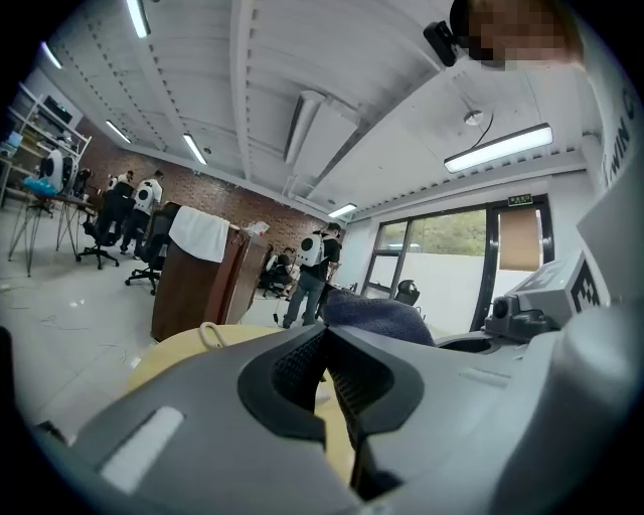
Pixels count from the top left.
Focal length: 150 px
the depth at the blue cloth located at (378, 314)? 0.11 m
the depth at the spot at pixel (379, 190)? 2.94 m
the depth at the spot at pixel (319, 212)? 4.52 m
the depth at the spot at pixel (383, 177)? 2.51 m
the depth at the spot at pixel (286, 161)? 2.42 m
